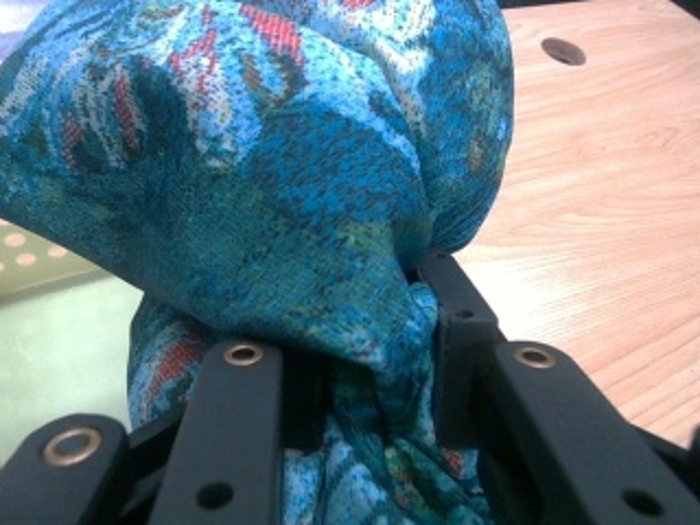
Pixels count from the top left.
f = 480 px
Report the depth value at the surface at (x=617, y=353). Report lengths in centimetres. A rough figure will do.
30 cm or so.
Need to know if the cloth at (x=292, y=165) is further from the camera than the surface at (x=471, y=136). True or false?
false
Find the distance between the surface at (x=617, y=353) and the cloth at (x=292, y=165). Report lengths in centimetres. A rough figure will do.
About 30 cm, straight-line.
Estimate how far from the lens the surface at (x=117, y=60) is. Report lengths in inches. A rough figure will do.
It's 3 in away.
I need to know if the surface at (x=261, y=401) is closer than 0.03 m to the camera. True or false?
false
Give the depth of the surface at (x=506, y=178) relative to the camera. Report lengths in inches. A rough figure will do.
That's 15 in.
